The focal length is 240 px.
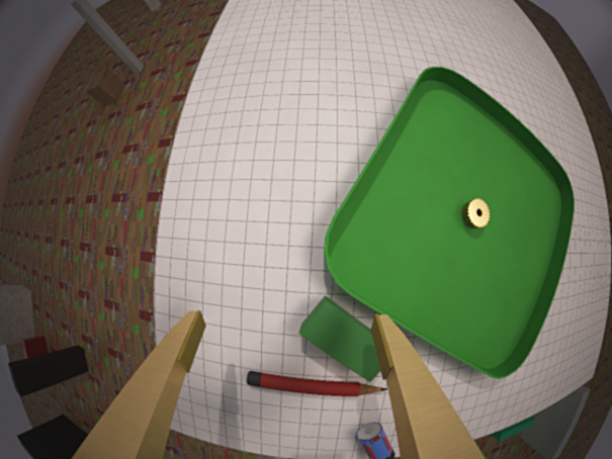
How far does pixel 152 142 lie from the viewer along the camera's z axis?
48.73 inches

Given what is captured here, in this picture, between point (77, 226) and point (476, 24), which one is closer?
point (476, 24)

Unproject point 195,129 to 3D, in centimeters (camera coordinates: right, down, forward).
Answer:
(-12.0, -10.9, 22.8)

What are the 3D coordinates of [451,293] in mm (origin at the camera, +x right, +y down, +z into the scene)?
(135, 59, 189)

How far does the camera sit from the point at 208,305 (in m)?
0.204

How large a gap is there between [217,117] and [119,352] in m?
1.667

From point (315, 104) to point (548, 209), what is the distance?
0.313m

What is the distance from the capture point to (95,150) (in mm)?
1283

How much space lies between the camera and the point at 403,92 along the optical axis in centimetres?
22.1

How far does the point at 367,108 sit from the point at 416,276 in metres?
0.170

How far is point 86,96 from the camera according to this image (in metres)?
1.407

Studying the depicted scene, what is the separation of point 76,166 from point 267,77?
2.157 m

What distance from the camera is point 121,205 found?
1196 mm

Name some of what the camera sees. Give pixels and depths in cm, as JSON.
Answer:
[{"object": "battery", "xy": [375, 444], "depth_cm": 15.2}, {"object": "block", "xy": [342, 338], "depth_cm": 16.5}, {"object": "marker", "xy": [310, 385], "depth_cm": 17.7}, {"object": "tray", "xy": [428, 236], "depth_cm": 19.7}, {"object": "gear", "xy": [471, 216], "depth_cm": 18.4}]

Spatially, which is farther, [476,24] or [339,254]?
[476,24]

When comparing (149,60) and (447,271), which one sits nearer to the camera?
(447,271)

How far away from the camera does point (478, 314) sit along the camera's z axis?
0.603ft

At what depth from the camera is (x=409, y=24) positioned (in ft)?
0.777
